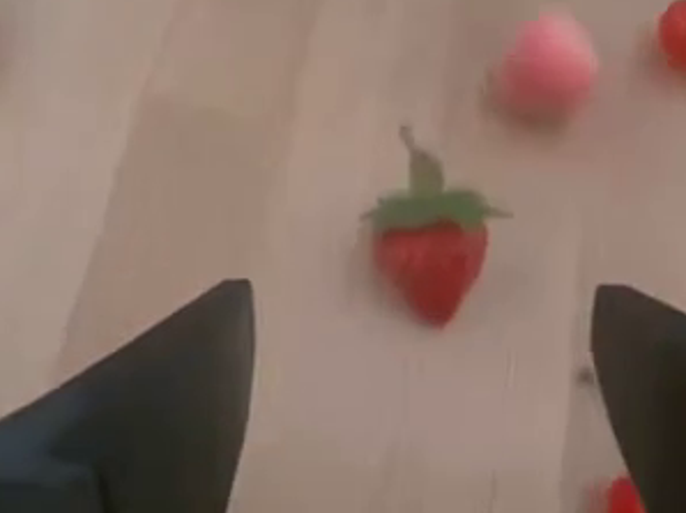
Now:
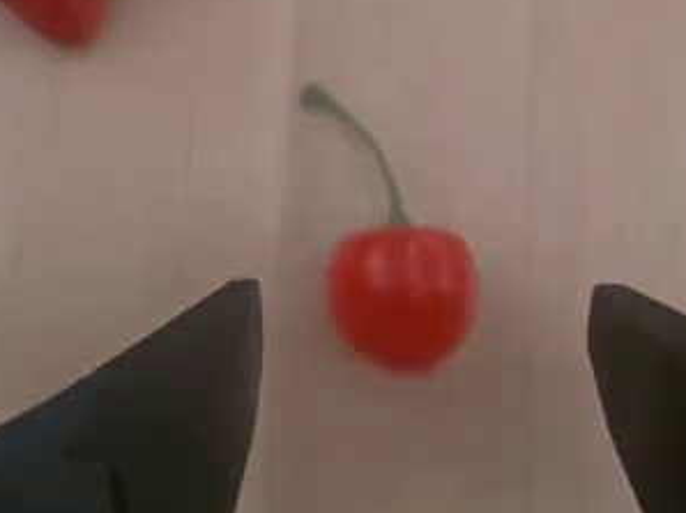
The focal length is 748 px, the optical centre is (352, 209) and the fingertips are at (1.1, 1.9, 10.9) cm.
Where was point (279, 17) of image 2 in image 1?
[564, 319]
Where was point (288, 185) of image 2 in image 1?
[568, 437]
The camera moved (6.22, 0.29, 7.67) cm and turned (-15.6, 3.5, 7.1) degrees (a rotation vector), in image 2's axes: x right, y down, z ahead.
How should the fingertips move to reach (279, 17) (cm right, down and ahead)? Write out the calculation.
In image 1: (564, 319)
Lens distortion: small
With the camera's turn undone = (564, 319) rotated by (15.6, -3.5, -7.1) degrees = (515, 90)
Parallax in x = 515 - 279 = 236 px
Pixels from centre = 515 - 352 = 163 px
Depth = (focal length * move right - pixels from centre * move ahead) / parallax = (748 * 6.22 - 163 * 7.67) / 236 = (4652.56 - 1250.21) / 236 = 3402.35 / 236 = 14.4 cm
Right of the camera = (x - centre x) * depth / focal length = (279 - 352) * 14.4 / 748 = -1.4 cm
Down from the camera = (y - centre y) * depth / focal length = (17 - 209) * 14.4 / 748 = -3.7 cm
From the fingertips = (right, down, depth) - fingertips = (-1.4, -3.7, 14.4) - (1.1, 1.9, 10.9) = (-2.5, -5.6, 3.5) cm
Between the fingers? no
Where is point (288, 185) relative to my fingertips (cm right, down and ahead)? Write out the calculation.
In image 1: (568, 437)
Lens distortion: small
With the camera's turn undone = (568, 437) rotated by (15.6, -3.5, -7.1) degrees = (525, 201)
Parallax in x = 525 - 288 = 237 px
Pixels from centre = 525 - 352 = 173 px
Depth = (focal length * move right - pixels from centre * move ahead) / parallax = (748 * 6.22 - 173 * 7.67) / 237 = (4652.56 - 1326.91) / 237 = 3325.65 / 237 = 14.0 cm
Right of the camera = (x - centre x) * depth / focal length = (288 - 352) * 14.0 / 748 = -1.2 cm
Down from the camera = (y - centre y) * depth / focal length = (185 - 209) * 14.0 / 748 = -0.4 cm
From the fingertips = (right, down, depth) - fingertips = (-1.2, -0.4, 14.0) - (1.1, 1.9, 10.9) = (-2.3, -2.3, 3.1) cm
Between the fingers? no
